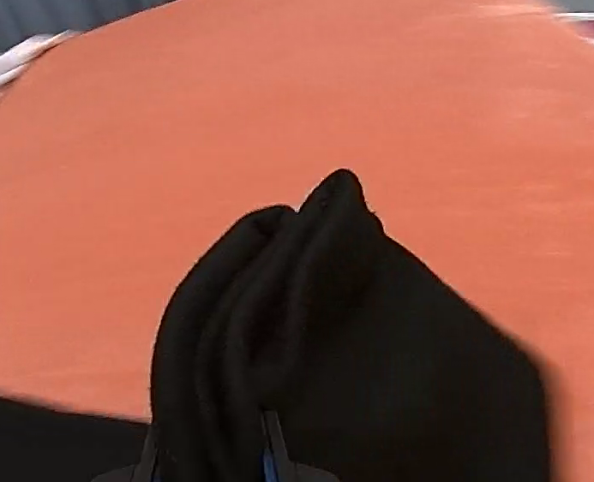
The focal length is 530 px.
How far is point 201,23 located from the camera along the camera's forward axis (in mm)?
1030

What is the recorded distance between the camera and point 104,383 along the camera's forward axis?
33.6 cm

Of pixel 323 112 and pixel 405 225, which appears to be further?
pixel 323 112

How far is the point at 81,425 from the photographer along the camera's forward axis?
11.42 inches

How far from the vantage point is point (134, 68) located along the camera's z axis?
0.908 m

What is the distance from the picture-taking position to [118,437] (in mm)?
277

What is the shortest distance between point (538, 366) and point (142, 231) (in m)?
0.353

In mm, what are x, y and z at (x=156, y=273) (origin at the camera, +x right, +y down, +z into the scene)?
(-114, 26, 417)

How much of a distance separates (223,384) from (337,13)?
859 millimetres

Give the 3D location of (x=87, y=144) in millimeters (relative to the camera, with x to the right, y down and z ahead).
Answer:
(-284, -139, 678)

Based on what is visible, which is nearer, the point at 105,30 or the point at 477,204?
the point at 477,204

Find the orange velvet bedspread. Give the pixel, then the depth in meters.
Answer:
(303, 96), 0.609 meters

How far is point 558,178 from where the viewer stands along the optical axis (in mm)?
391

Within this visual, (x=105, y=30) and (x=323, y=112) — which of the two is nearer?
(x=323, y=112)

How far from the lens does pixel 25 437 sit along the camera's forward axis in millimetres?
290

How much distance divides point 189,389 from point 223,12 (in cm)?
109.7

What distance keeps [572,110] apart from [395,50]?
0.874 feet

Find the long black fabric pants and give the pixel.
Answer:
(354,388)

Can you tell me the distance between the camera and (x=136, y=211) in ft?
1.654
